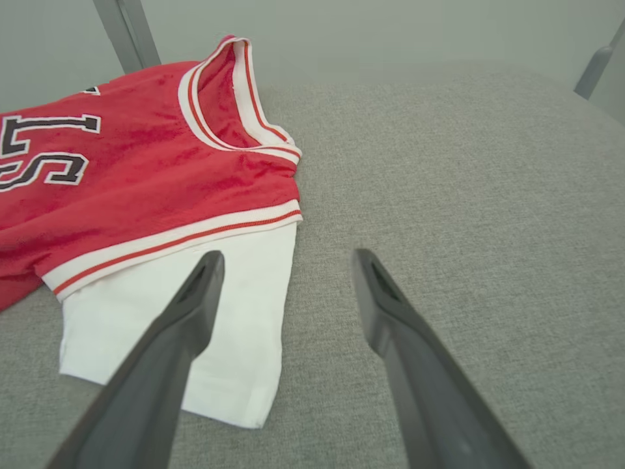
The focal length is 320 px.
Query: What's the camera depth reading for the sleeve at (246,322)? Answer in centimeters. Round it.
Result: Close to 17cm.
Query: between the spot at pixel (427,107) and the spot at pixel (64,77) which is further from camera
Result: Probably the spot at pixel (64,77).
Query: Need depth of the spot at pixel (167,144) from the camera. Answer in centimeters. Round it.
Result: It's 23cm away.
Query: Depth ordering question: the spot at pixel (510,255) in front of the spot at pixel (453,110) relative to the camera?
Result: yes
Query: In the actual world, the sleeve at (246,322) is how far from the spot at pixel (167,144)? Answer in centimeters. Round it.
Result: Around 15cm, point to point.
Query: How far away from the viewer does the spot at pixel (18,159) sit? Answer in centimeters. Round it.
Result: It's about 18cm away.
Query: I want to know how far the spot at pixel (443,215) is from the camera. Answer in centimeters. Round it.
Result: Maybe 23cm.
